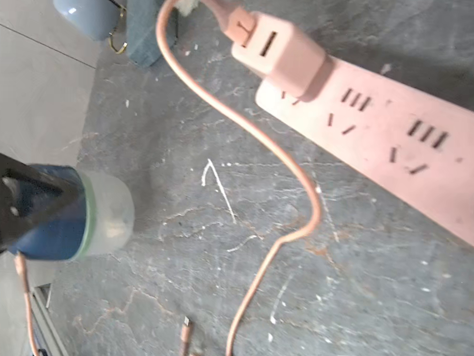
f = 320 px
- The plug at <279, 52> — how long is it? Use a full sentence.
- From one end to the other, the plug at <279, 52> is roughly 5.2 cm.
